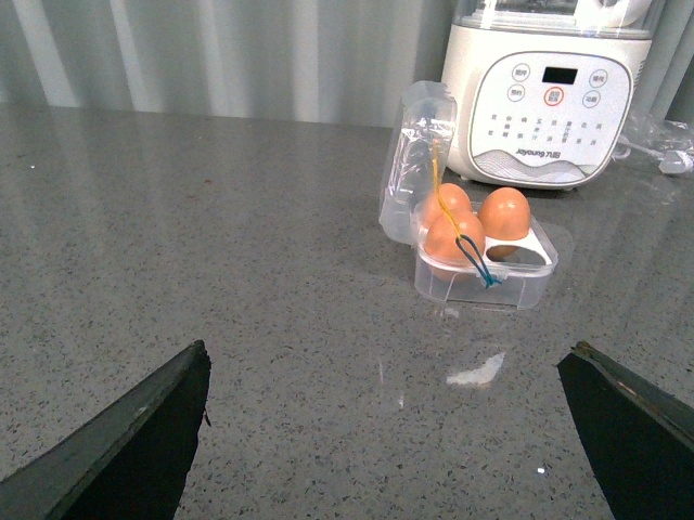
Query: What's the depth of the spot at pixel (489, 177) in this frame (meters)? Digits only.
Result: 0.496
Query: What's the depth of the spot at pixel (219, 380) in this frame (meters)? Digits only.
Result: 0.251
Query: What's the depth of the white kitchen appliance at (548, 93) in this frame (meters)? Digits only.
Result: 0.442
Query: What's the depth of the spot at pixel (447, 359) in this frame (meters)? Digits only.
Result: 0.274
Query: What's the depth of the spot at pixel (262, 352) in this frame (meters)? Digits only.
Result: 0.272
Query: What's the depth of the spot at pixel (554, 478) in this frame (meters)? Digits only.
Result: 0.208
